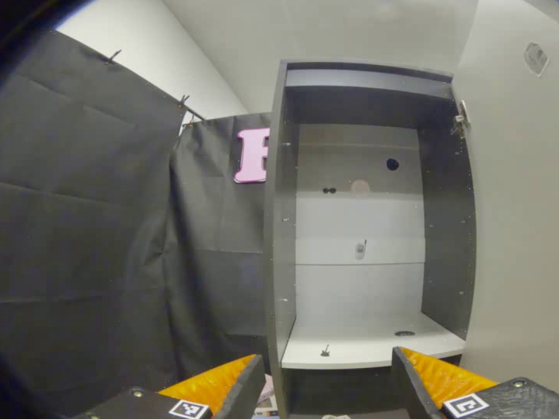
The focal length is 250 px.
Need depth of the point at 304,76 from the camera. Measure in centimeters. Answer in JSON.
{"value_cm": 44.7}
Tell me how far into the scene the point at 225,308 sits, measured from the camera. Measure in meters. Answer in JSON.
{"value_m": 0.981}
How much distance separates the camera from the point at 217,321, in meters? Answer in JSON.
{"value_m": 0.973}
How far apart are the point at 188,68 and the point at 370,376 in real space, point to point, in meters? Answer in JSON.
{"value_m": 2.362}
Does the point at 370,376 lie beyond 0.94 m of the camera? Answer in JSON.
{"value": false}
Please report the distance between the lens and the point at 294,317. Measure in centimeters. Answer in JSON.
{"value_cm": 60.0}
